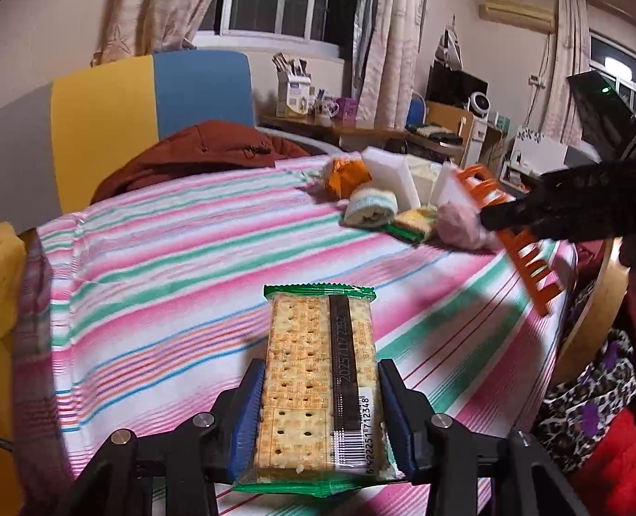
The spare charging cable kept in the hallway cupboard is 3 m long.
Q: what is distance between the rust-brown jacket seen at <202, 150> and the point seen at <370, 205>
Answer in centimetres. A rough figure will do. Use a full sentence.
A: From the rust-brown jacket seen at <202, 150> to the point seen at <370, 205> it is 35 cm.
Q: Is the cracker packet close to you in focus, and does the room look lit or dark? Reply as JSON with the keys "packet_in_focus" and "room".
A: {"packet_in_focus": true, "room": "lit"}
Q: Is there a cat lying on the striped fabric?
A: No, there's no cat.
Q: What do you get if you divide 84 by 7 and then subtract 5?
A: You get 7, because 84 divided by 7 is 12 and 12 minus 5 is 7.
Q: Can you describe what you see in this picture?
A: A black gripper holds a clear, green-edged packet of crackers over a surface covered in striped fabric, with a pile of small items, another robot arm holding something orange, and a room with curtains behind.
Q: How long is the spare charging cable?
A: It's 3 m long.
